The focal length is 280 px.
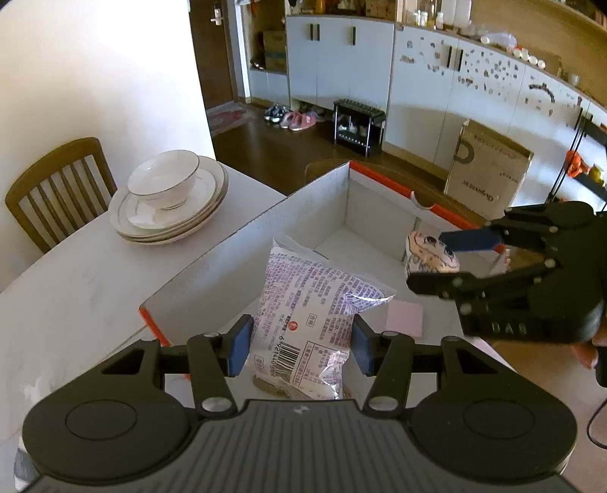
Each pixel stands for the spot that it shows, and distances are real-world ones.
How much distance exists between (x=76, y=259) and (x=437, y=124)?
1.864 metres

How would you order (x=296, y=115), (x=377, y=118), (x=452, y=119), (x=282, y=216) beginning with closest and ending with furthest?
(x=282, y=216) < (x=452, y=119) < (x=377, y=118) < (x=296, y=115)

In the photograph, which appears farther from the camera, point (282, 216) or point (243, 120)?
point (243, 120)

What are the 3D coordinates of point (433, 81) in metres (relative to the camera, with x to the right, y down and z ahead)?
(0.796, -1.029, 1.342)

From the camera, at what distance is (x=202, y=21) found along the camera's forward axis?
1.899 metres

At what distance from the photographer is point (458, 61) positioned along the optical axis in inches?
45.15

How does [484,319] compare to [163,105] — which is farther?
[163,105]

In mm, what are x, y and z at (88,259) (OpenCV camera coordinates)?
(-356, 10, 382)

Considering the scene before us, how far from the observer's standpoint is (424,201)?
0.289 meters

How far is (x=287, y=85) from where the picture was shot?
2249mm

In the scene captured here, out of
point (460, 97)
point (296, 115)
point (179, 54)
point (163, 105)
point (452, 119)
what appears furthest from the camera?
point (296, 115)

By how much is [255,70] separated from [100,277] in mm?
2727

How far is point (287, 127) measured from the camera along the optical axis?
7.399ft

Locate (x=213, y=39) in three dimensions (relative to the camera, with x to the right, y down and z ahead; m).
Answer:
(-0.859, -2.099, 2.114)

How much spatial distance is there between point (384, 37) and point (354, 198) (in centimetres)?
170.4

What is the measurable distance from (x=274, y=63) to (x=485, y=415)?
9.082 feet

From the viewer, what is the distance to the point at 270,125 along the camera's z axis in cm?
231.6

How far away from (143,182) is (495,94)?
1.683m

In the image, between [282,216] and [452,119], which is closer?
[282,216]

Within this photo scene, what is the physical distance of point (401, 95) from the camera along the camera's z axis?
1.562 m

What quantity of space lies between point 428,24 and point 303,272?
6.385 feet

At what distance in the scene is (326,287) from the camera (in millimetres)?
141

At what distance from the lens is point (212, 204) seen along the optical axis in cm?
38.4
